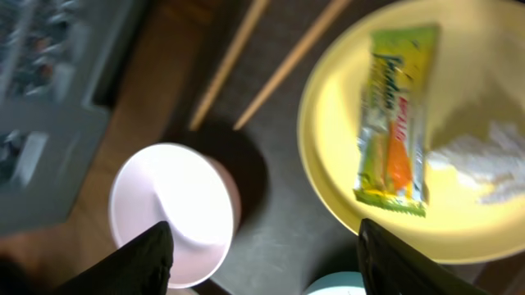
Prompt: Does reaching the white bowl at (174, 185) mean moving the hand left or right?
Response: left

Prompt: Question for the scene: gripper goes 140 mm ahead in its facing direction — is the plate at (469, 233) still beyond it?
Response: no

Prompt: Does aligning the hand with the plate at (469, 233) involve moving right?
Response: yes

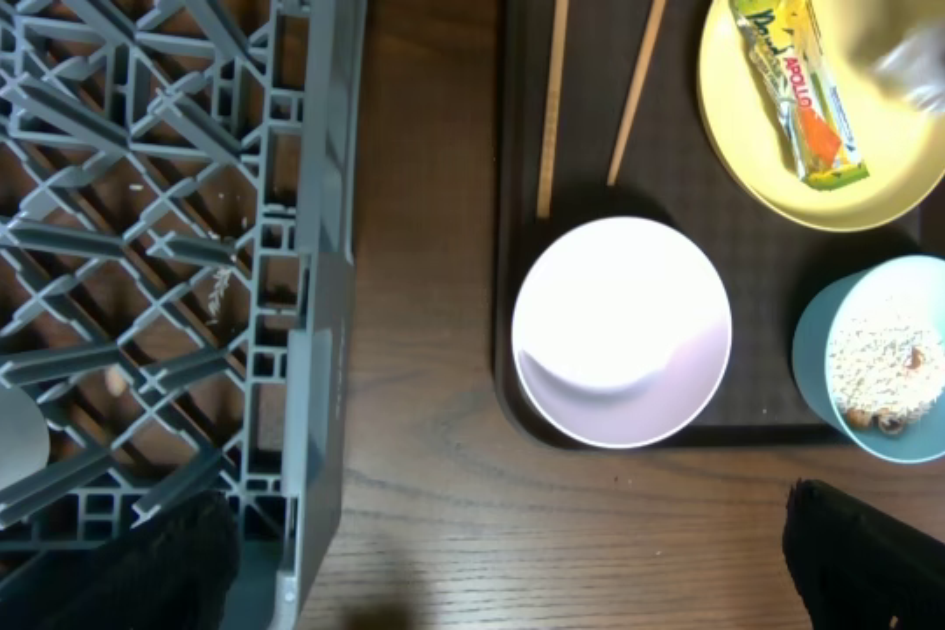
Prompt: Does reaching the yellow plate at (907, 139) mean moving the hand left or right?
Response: right

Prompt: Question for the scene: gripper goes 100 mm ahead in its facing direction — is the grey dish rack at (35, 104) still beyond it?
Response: yes

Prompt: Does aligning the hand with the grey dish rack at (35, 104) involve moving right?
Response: no

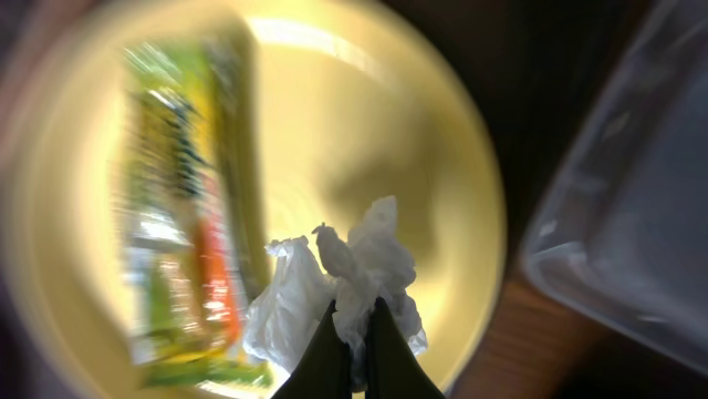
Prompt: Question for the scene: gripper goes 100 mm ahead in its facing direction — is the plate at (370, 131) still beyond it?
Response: no

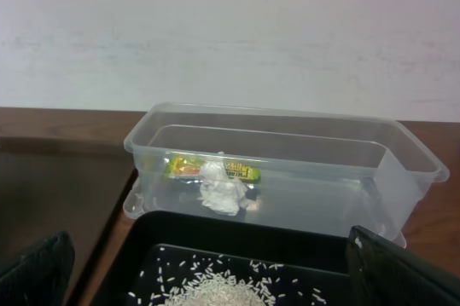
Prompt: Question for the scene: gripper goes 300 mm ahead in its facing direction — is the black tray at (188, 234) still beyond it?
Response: no

